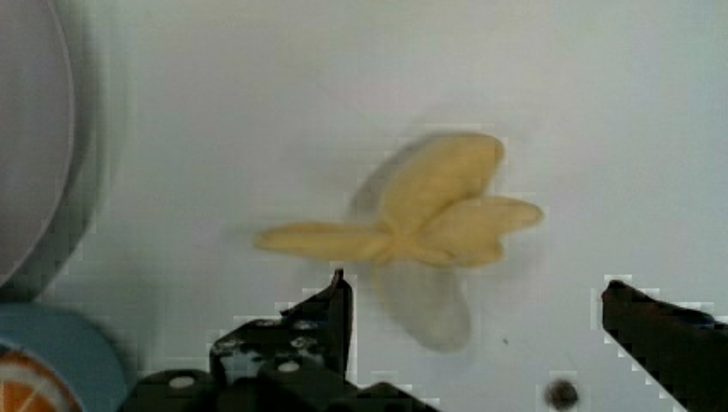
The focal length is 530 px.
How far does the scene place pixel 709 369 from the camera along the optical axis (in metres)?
0.119

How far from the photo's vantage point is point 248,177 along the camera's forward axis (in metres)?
0.264

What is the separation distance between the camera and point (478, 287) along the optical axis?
0.259 metres

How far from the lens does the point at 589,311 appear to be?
25.7 cm

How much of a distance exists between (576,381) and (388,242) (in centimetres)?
11.3

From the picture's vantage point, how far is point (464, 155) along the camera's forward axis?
0.808 ft

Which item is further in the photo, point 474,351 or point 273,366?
point 474,351

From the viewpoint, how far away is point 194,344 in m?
0.265

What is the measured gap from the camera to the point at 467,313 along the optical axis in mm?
258

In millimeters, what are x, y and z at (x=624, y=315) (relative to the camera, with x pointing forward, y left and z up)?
(150, -71, -32)

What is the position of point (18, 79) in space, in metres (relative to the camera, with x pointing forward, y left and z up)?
(0.257, 0.172, 0.058)

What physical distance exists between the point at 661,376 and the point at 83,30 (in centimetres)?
29.0

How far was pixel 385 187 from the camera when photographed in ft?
0.843

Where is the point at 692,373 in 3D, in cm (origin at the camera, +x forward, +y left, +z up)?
(12.5, -7.5, -4.1)

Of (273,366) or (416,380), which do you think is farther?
(416,380)

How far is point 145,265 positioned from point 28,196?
6.3 cm

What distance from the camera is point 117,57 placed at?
26.7 cm

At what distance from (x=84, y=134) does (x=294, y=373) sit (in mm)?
223

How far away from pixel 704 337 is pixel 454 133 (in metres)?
0.158

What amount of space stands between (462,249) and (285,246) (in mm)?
84

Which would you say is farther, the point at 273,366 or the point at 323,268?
the point at 323,268
